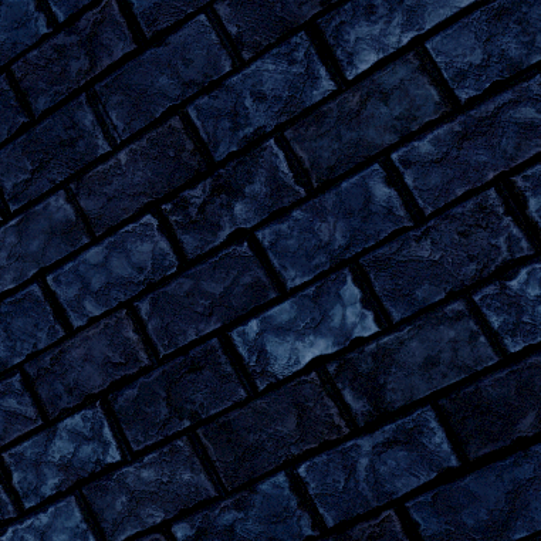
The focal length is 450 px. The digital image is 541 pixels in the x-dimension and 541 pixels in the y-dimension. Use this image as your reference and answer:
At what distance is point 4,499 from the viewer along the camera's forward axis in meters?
1.20

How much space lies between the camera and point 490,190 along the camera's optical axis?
1.10 m

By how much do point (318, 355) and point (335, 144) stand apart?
1.71ft

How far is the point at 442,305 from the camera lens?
43.3 inches

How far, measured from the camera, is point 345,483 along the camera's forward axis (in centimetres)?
110

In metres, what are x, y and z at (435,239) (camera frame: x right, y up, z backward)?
(0.38, 0.07, -1.11)

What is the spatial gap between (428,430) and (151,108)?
1065mm

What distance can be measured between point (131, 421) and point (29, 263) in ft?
1.71

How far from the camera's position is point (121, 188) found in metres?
1.20

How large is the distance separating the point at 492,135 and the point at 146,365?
1007 millimetres

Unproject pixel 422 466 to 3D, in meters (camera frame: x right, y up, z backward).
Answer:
(0.36, -0.47, -1.09)

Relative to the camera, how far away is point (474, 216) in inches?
43.4

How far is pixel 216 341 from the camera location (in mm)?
1154

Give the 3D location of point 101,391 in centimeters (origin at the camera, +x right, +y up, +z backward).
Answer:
(-46, -33, -118)

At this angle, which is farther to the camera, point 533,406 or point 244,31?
point 244,31

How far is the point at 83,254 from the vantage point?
3.95ft

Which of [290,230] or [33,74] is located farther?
[33,74]

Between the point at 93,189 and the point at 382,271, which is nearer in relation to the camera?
the point at 382,271

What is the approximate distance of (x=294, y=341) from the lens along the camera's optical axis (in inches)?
44.6

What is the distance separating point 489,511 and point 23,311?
1.29 metres

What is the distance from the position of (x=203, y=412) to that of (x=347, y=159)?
0.73 m
